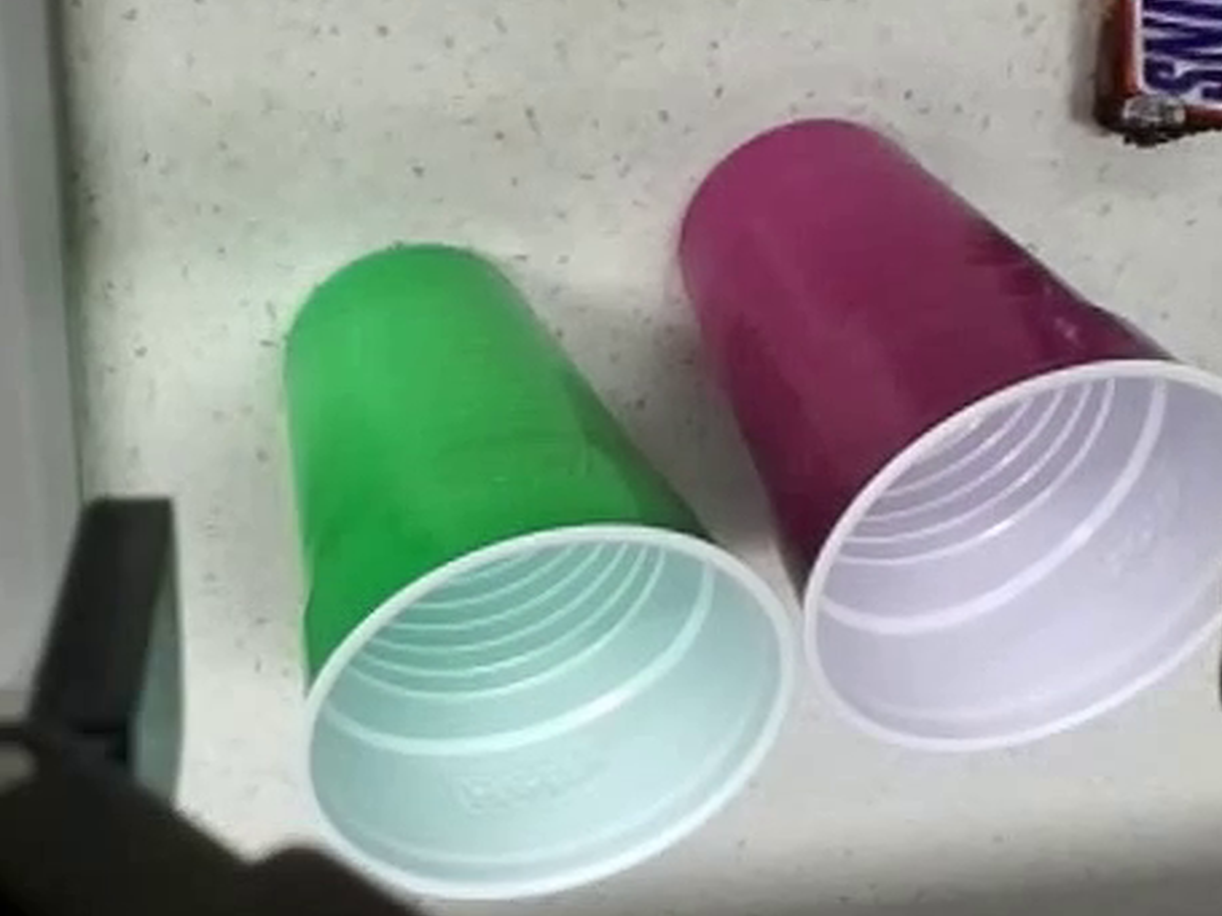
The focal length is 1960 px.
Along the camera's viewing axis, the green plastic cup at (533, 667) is 41 cm out.
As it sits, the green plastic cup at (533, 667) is 12 cm tall.
